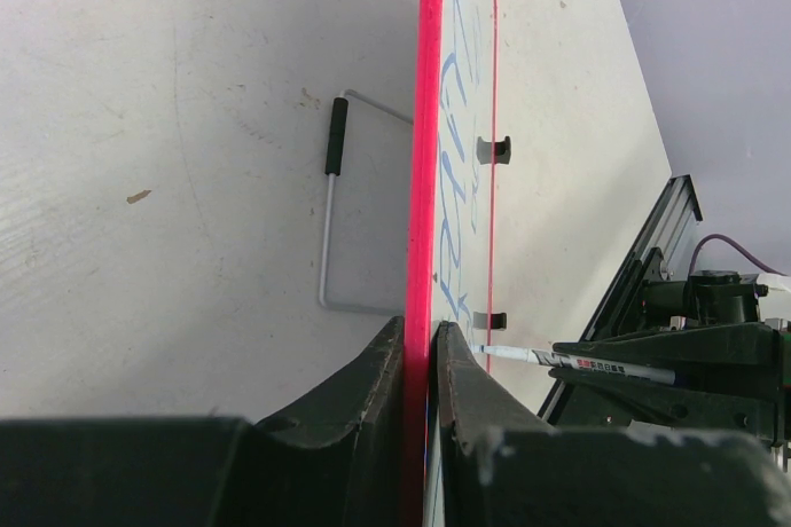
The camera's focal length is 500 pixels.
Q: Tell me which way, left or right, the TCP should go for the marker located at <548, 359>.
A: Right
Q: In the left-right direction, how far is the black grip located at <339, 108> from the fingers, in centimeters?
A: Left: 6.6 cm
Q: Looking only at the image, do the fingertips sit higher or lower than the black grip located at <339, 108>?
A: Lower
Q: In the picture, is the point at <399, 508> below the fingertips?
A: Yes
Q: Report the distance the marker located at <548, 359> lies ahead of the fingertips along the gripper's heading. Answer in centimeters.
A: 8.1 cm
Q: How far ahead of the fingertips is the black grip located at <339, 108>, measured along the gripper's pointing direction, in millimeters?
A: 221 mm
